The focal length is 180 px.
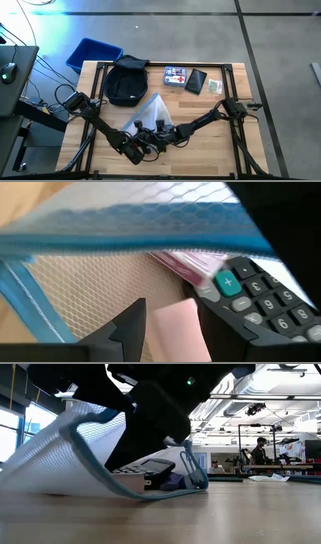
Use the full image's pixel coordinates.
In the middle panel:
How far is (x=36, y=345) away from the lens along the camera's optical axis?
0.109 ft

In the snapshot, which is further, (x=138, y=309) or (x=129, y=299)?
(x=129, y=299)

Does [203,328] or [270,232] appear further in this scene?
[203,328]

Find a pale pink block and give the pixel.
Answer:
[176, 326]

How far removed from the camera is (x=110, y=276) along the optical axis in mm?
149

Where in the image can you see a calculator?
[258, 305]

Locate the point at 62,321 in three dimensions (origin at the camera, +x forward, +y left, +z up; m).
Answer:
(0.124, 0.071, -0.036)

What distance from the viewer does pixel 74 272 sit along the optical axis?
0.141 meters

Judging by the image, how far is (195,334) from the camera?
11.8 centimetres

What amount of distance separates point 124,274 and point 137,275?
0.038 feet

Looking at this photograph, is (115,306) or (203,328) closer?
(203,328)

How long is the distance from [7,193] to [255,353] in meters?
0.209

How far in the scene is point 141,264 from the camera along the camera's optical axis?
16.1cm

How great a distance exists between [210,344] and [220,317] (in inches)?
0.77

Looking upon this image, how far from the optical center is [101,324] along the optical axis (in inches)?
5.20

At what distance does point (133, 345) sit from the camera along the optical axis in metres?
0.067

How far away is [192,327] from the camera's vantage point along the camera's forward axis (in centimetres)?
11.9

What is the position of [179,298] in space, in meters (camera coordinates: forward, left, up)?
(0.159, -0.016, -0.024)

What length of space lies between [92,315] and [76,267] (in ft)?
0.137
